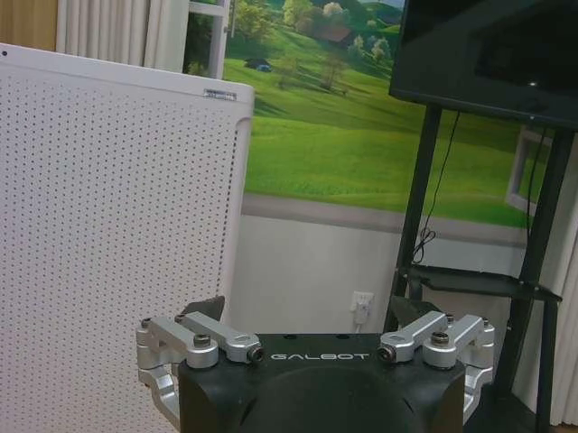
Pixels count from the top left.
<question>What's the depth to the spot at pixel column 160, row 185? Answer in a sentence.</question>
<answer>Looking through the camera, the spot at pixel column 160, row 185 is about 0.80 m away.</answer>
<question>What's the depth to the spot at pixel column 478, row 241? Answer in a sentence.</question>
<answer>The spot at pixel column 478, row 241 sits 1.45 m from the camera.</answer>
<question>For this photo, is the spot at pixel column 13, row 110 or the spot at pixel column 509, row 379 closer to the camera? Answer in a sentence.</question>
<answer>Of the spot at pixel column 13, row 110 and the spot at pixel column 509, row 379, the one in front from the camera's view is the spot at pixel column 13, row 110.</answer>
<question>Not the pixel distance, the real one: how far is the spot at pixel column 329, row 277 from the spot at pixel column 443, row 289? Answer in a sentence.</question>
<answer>Measured point to point, the spot at pixel column 329, row 277 and the spot at pixel column 443, row 289 are 0.44 m apart.</answer>
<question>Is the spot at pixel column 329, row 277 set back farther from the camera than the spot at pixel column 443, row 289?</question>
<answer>Yes</answer>
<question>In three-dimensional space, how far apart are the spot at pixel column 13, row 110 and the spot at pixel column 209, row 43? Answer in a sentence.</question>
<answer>The spot at pixel column 13, row 110 and the spot at pixel column 209, row 43 sit about 0.71 m from each other.</answer>
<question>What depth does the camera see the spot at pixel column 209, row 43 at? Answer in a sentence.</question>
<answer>Seen from the camera, the spot at pixel column 209, row 43 lies at a depth of 1.25 m.</answer>
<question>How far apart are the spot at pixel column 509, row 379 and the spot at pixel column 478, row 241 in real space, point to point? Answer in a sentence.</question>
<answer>Going straight from the spot at pixel column 509, row 379 to the spot at pixel column 478, row 241 covers 0.57 m.</answer>
